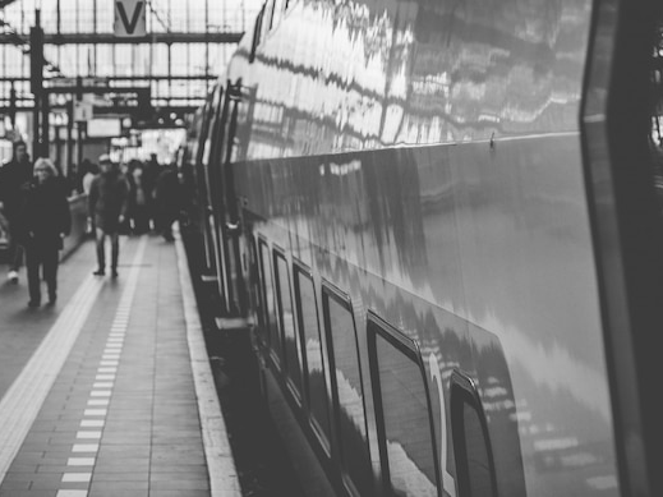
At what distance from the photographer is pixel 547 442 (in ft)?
7.68

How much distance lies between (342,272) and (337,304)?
45cm

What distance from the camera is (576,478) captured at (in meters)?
2.18

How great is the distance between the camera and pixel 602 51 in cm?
195

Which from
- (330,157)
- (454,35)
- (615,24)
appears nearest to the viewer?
(615,24)

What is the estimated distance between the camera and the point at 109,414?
10.0 meters

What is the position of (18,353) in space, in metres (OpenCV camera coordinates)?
(-2.97, 0.99, 12.98)

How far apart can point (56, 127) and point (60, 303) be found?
979 inches

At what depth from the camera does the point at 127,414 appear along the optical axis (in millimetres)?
10012

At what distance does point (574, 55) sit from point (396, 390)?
6.83 feet

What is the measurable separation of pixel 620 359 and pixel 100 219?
64.6ft

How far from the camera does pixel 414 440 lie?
3.76 metres

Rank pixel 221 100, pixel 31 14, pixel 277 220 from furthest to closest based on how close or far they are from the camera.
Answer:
pixel 31 14
pixel 221 100
pixel 277 220

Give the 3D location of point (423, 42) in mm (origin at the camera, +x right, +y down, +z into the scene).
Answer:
(228, -511, 3387)

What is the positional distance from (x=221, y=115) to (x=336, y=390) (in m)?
8.18

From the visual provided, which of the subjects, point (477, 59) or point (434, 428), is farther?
point (434, 428)

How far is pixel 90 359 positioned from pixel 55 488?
519 centimetres

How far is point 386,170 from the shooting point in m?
3.76

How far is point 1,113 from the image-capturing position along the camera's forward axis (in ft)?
185

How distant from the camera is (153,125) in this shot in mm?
62692

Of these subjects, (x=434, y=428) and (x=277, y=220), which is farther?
(x=277, y=220)

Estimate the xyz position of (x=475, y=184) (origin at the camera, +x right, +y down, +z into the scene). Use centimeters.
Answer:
(29, -13, 271)

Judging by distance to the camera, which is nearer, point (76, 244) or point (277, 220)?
point (277, 220)
